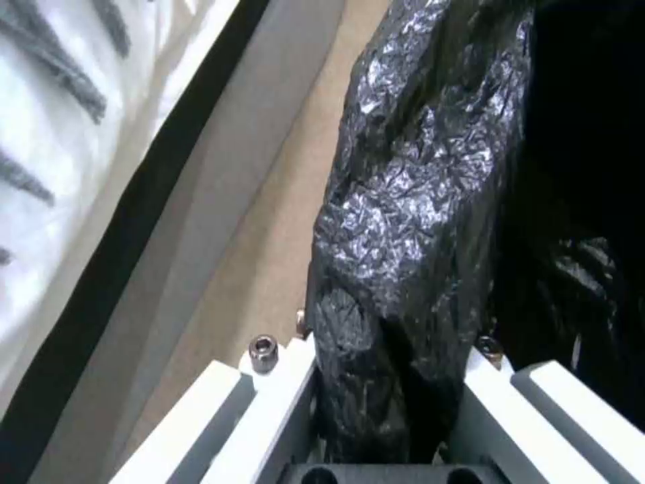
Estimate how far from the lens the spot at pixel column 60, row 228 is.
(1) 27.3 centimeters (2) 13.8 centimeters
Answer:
(1)
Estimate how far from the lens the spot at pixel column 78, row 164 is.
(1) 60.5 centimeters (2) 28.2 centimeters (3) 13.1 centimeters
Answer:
(2)
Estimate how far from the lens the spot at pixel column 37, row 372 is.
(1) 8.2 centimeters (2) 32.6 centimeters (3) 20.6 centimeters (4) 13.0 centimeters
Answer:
(2)
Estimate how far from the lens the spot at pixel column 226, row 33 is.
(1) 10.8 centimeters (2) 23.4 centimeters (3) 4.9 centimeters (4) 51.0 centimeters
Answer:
(4)
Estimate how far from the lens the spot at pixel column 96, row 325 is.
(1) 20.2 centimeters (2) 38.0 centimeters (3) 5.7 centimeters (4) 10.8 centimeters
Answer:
(2)
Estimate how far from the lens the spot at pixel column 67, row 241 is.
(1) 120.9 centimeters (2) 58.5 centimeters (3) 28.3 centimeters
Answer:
(3)
